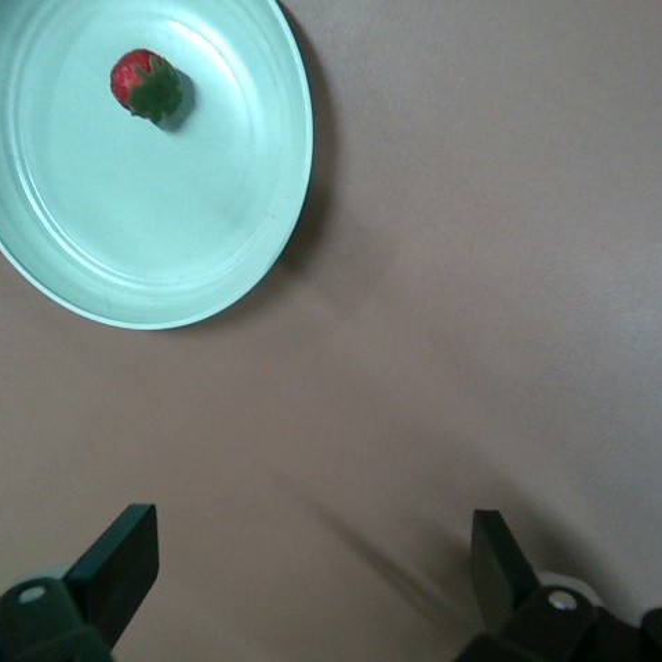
(1) Is the separation between the plate @ column 138, row 200 and the tool tip below 40 centimetres?
Solution: yep
